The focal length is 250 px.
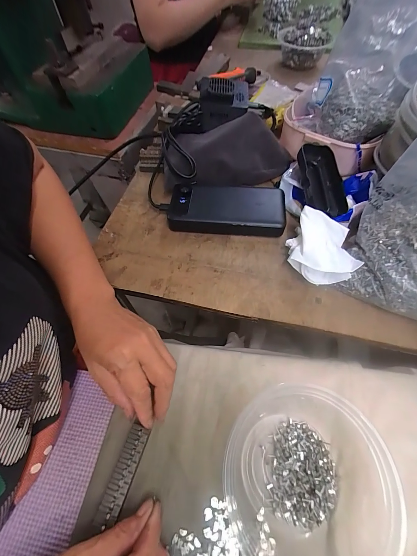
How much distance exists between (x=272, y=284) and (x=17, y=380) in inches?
10.19

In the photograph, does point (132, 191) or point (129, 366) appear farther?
point (132, 191)

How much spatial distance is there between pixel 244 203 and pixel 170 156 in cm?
12.3

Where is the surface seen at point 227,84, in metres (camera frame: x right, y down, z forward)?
(0.028, -0.295, 0.380)

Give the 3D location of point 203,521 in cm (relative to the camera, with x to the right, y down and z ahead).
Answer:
(-0.4, 21.0, 21.4)

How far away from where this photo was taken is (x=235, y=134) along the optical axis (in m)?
0.355

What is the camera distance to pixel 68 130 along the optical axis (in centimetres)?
53.3

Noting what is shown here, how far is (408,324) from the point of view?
27.5cm

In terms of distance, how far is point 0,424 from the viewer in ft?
0.600

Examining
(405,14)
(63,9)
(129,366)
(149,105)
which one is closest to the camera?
(129,366)

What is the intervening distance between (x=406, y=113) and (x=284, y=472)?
40.7 centimetres

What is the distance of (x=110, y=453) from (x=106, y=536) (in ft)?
0.200

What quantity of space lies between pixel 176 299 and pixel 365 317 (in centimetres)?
21.5

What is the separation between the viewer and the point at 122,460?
0.762 feet

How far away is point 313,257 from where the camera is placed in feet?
0.902

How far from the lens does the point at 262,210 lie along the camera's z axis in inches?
13.00

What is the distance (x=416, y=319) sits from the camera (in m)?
0.266

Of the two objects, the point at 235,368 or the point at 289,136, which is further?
the point at 289,136

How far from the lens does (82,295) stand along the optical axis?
0.837 ft

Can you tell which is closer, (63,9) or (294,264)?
(294,264)

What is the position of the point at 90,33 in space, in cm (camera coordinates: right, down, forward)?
(-22.9, -47.6, 48.5)

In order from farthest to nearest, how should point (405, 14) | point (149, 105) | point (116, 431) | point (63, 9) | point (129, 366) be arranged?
point (149, 105) → point (63, 9) → point (405, 14) → point (116, 431) → point (129, 366)

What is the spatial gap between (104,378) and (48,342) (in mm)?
59
